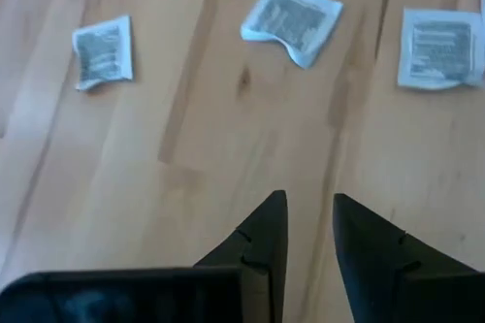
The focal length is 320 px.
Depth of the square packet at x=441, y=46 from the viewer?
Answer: approx. 19.7 centimeters
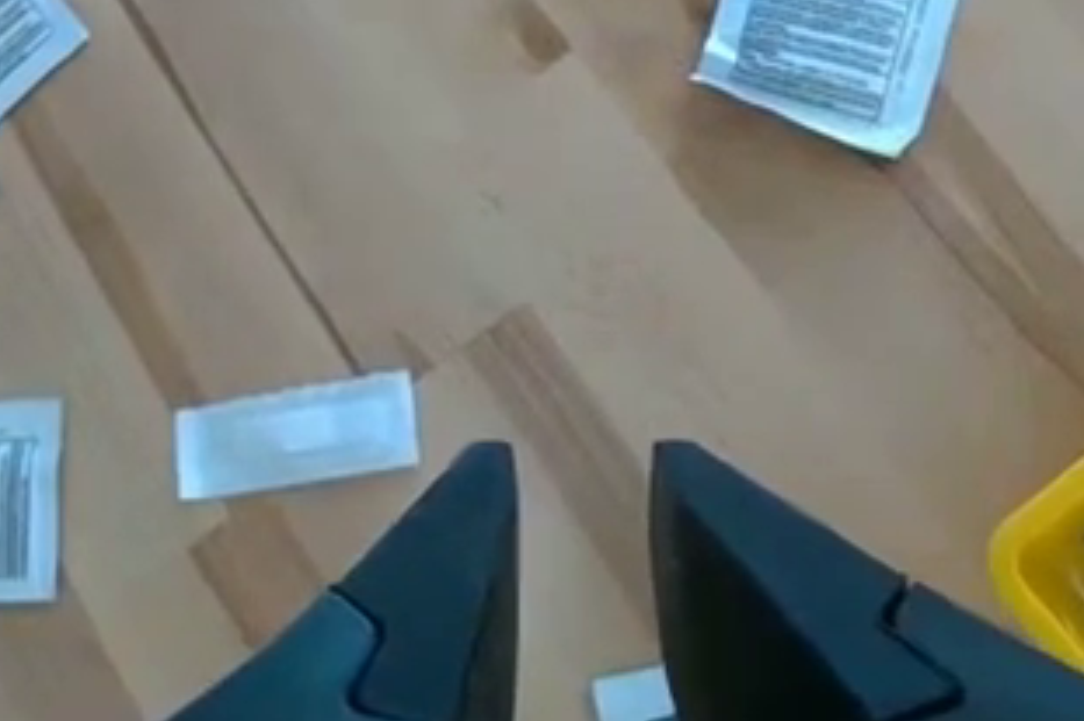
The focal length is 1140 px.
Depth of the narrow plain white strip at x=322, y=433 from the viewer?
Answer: approx. 26.8 centimeters
